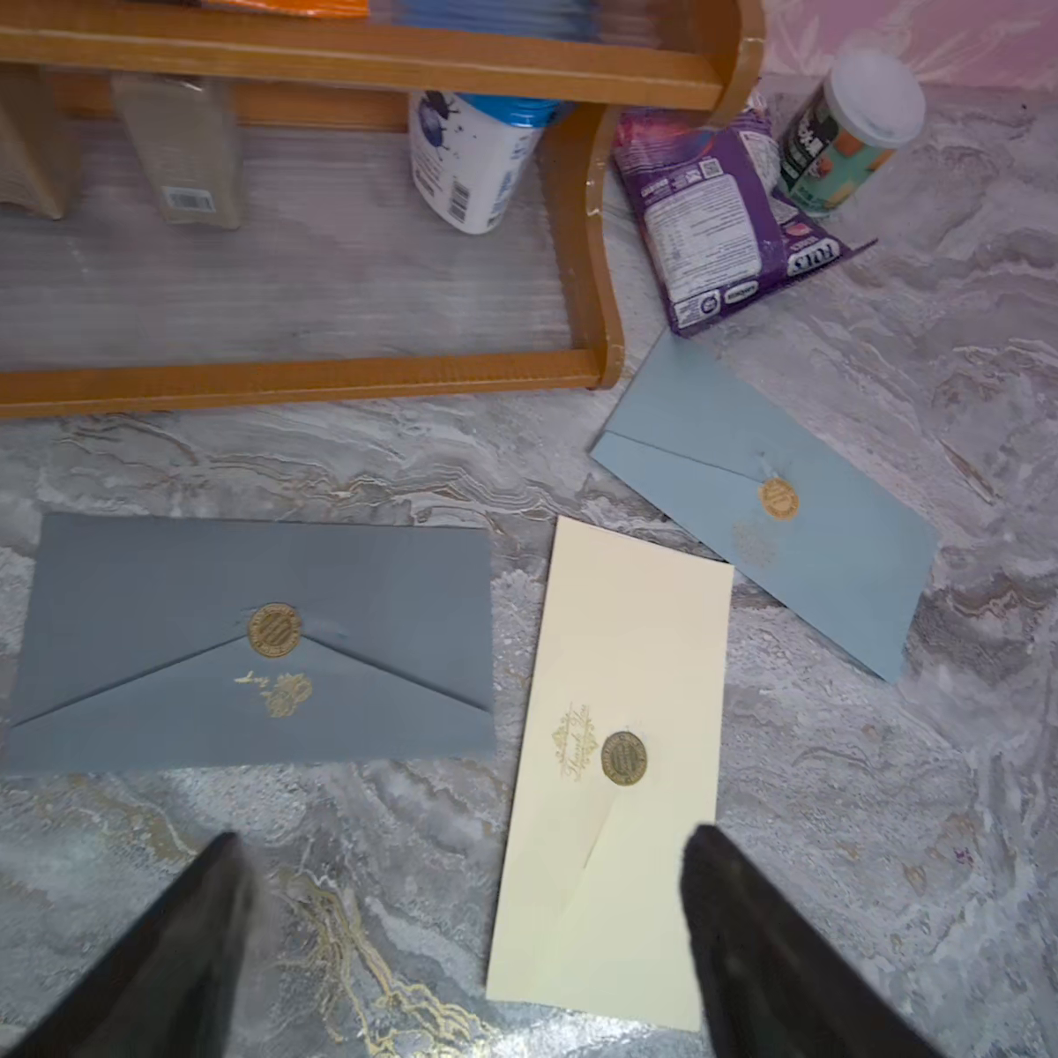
Input: Teleop here, how wide is the white-lidded cup so I can set the jaws?
a. 44 mm
b. 88 mm
c. 62 mm
Output: c. 62 mm
Input: please estimate depth for the gold seal
a. 188 mm
b. 311 mm
Output: b. 311 mm
Input: Give me the depth of the white-lidded cup.
a. 378 mm
b. 36 mm
c. 79 mm
d. 173 mm
Output: a. 378 mm
Input: Estimate how far from the lens the grey envelope is.
a. 503 mm
b. 880 mm
c. 1538 mm
d. 288 mm
Output: d. 288 mm
